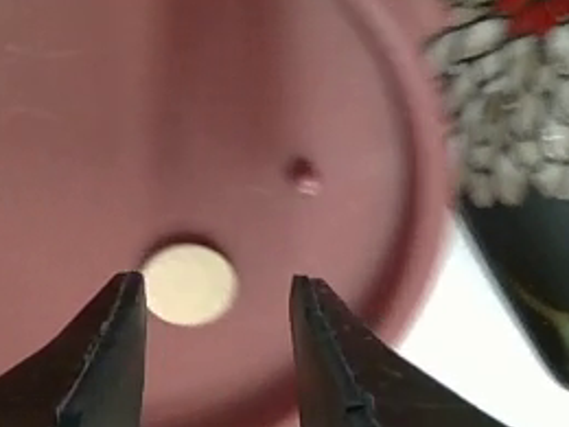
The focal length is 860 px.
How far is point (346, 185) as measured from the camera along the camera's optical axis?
178mm

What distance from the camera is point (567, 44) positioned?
258 mm

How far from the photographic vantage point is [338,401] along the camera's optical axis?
9.4 centimetres

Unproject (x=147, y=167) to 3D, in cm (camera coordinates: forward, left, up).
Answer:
(17.2, 2.8, 0.9)

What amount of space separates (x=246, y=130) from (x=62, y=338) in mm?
73

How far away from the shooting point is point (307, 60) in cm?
16.4

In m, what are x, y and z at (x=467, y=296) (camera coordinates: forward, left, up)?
(0.308, -0.064, -0.029)

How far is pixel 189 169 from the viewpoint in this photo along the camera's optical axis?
0.569 feet

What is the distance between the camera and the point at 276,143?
0.565 ft

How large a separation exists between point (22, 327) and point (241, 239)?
0.053 m

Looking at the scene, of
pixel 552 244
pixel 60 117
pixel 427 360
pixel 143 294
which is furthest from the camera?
pixel 427 360

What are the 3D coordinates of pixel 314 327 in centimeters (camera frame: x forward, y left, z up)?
(11.8, -0.4, -1.6)

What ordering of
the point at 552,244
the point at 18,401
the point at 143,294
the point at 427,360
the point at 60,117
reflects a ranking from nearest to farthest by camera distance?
the point at 18,401, the point at 143,294, the point at 60,117, the point at 552,244, the point at 427,360

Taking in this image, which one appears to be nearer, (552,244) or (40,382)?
(40,382)

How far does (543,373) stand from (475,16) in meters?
0.148

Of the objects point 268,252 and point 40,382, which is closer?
point 40,382

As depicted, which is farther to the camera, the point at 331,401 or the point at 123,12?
the point at 123,12

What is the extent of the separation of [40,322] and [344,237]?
0.228 feet

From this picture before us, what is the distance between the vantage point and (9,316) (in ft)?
0.606

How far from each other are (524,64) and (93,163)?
14.6 cm

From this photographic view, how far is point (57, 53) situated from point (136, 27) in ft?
0.052

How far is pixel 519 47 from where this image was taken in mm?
256

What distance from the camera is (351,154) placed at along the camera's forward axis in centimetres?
17.4
